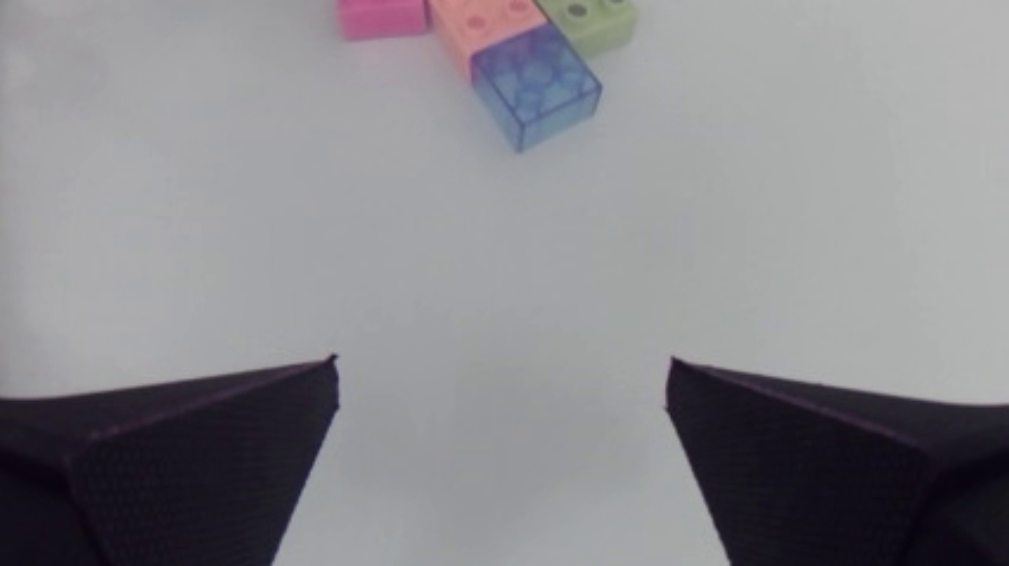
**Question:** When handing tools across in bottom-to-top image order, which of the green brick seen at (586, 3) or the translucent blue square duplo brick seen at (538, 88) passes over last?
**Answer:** the green brick

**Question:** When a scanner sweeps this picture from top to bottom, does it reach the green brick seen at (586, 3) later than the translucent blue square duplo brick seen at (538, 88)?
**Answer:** no

